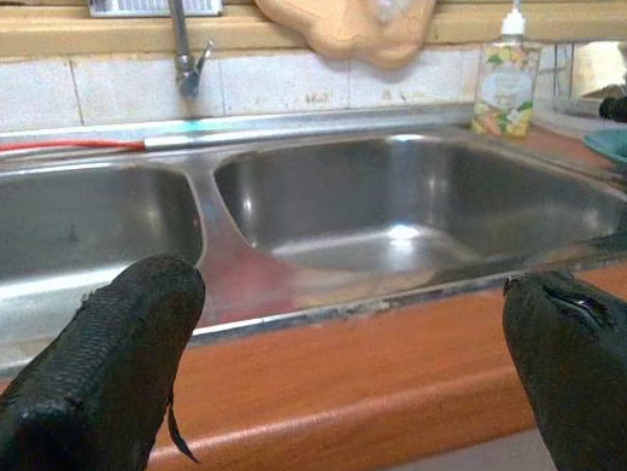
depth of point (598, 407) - 69 mm
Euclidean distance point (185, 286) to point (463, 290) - 200 mm
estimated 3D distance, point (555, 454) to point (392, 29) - 674 mm
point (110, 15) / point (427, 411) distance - 627 mm
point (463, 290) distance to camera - 263 mm
